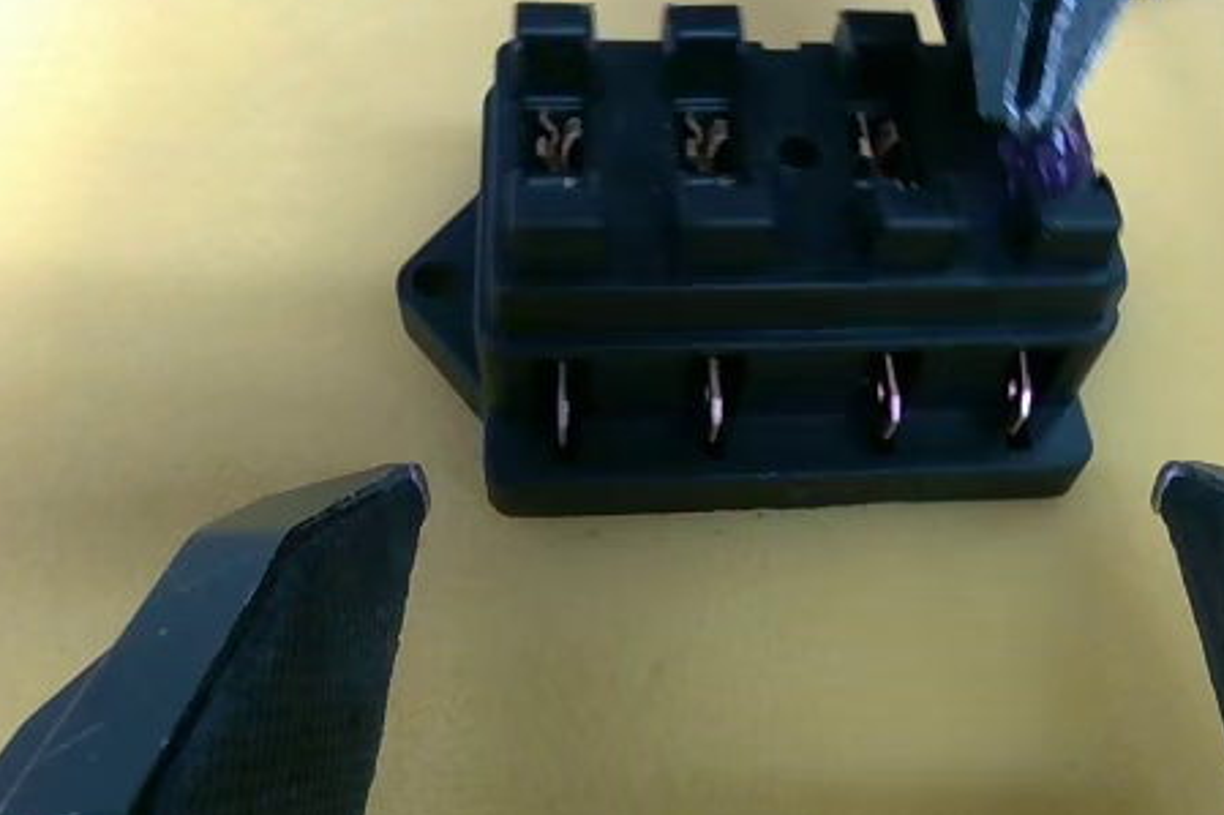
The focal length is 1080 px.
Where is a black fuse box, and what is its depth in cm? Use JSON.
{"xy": [742, 273], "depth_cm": 10.1}
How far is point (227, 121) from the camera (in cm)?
14.9
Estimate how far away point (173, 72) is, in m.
0.154
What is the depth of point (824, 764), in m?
0.104
